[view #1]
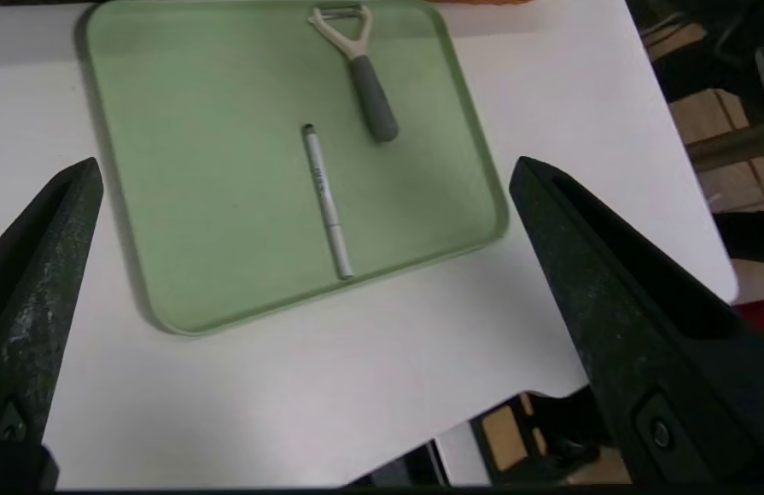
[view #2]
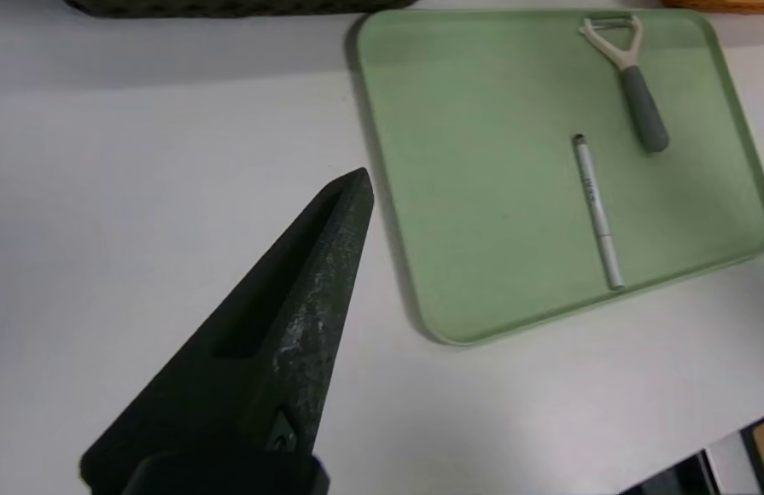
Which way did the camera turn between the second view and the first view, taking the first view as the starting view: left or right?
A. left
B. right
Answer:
A
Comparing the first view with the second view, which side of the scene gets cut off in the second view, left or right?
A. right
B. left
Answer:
A
